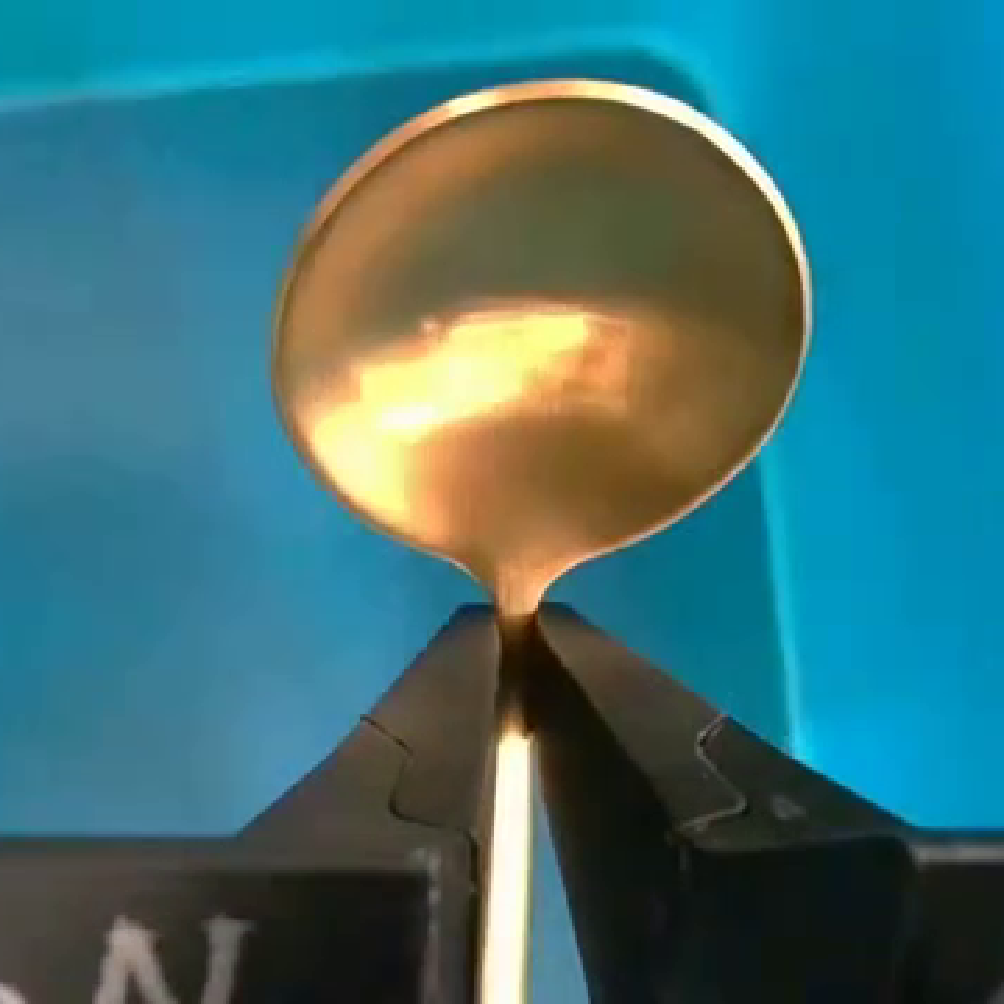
* **the gold spoon width estimate:** 0.059m
* **the gold spoon depth:** 0.107m
